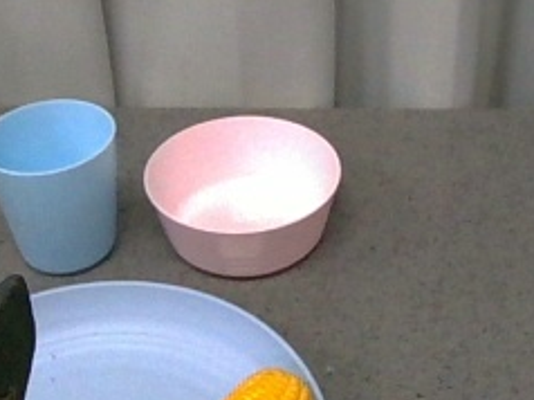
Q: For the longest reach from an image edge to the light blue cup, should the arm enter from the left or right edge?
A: Right.
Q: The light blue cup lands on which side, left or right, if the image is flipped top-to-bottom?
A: Left.
